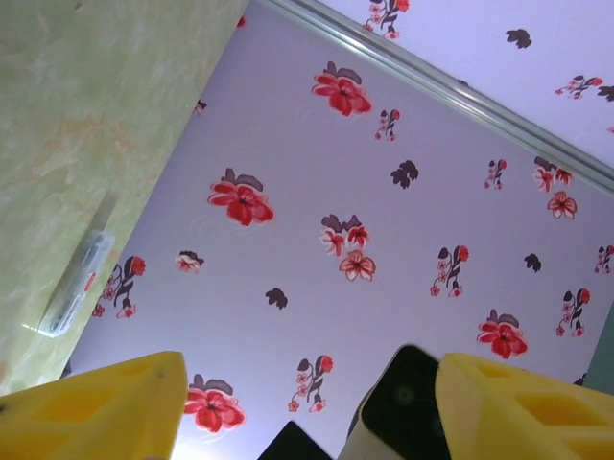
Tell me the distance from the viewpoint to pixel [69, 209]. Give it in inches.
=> Maybe 13.8 in.
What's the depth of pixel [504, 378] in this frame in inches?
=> Close to 3.0 in.
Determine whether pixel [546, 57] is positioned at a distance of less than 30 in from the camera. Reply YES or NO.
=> YES
